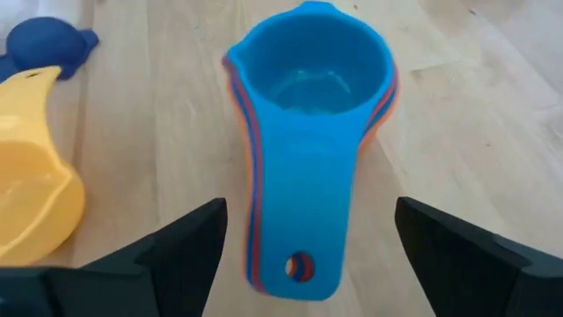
Query: If you push the smooth yellow plastic measuring cup near [41, 188] sideways from its right side, as seen from the camera, does it move toward the gripper or away from the gripper?
Result: away from the gripper
Query: If tape were laid horizontally from the left edge of the picture, which would it reach using less tape, the smooth yellow plastic measuring cup near [41, 188] or the blue cup near [310, 65]?
Result: the smooth yellow plastic measuring cup
